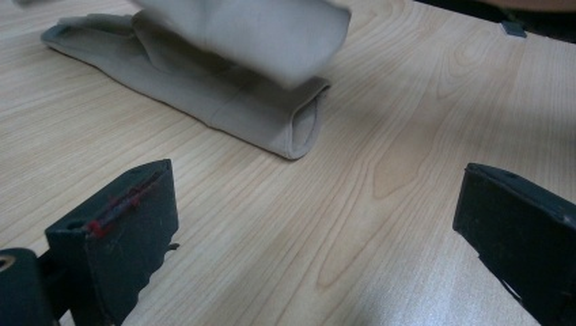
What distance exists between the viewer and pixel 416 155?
0.602 ft

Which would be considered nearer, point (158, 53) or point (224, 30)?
point (224, 30)

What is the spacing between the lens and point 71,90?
0.669 feet

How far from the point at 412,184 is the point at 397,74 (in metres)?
0.131

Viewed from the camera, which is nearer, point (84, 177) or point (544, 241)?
point (544, 241)

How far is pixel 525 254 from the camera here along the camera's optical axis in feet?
0.220

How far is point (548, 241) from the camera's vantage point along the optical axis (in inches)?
2.43

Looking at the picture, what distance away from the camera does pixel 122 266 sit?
63 millimetres

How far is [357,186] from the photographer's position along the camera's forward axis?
0.161 metres

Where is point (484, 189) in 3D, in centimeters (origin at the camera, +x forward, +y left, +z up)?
(7.8, -5.2, -0.7)

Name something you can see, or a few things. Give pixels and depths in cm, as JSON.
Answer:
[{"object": "held glove", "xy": [265, 34], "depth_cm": 15.6}]

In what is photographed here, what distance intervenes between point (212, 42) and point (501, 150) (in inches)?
7.69

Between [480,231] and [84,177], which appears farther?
[84,177]

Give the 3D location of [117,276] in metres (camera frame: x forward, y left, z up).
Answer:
(0.061, 0.036, -0.024)

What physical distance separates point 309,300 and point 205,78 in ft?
0.557

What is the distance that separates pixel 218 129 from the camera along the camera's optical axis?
0.187 m

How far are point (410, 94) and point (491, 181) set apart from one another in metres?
0.176

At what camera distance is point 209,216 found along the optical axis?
0.461ft
